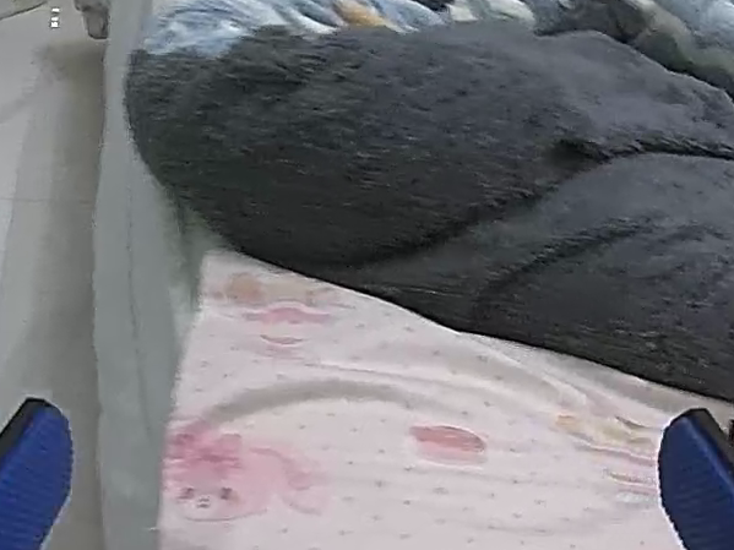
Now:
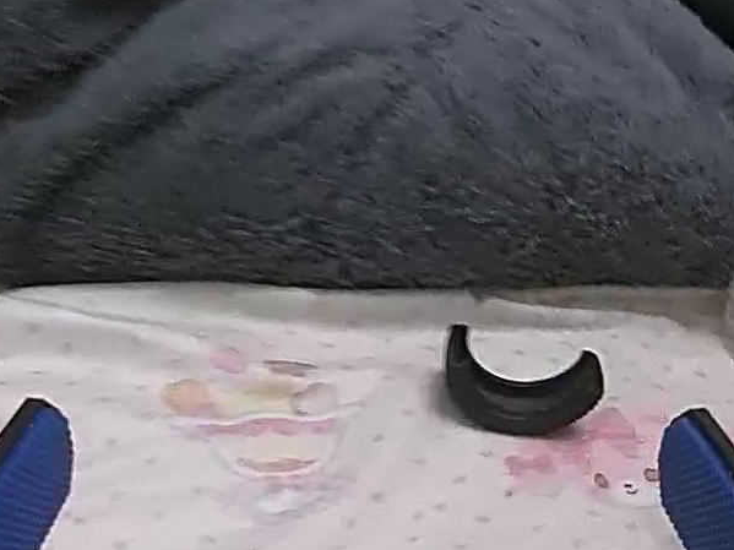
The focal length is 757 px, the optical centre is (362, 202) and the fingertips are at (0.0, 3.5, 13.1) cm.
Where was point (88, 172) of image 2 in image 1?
[539, 268]
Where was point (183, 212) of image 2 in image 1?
[592, 310]
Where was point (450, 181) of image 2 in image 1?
out of view
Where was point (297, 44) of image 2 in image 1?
[672, 218]
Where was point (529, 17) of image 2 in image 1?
out of view
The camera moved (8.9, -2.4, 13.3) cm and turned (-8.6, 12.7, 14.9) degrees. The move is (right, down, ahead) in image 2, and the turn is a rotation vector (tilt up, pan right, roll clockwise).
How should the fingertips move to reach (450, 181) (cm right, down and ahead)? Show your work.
In image 1: out of view, so can't triangulate
Depth ≈ 24.9 cm
Right of the camera = (x − centre x) × depth ÷ focal length = (450 − 362) × 24.9 ÷ 757 = 2.9 cm
Down from the camera = (y − centre y) × depth ÷ focal length = (181 − 202) × 24.9 ÷ 757 = -0.7 cm
Offset = (right, down, depth) − fingertips = (2.9, -0.7, 24.9) − (0.0, 3.5, 13.1) = (2.9, -4.2, 11.8) cm
Between the fingers? no
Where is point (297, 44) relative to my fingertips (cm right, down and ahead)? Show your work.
In image 1: (672, 218)
Lens distortion: too large to triangulate
Depth ≈ 25.6 cm
Right of the camera = (x − centre x) × depth ÷ focal length = (297 − 362) × 25.6 ÷ 757 = -2.2 cm
Down from the camera = (y − centre y) × depth ÷ focal length = (44 − 202) × 25.6 ÷ 757 = -5.3 cm
Offset = (right, down, depth) − fingertips = (-2.2, -5.3, 25.6) − (0.0, 3.5, 13.1) = (-2.2, -8.8, 12.5) cm
Between the fingers? no
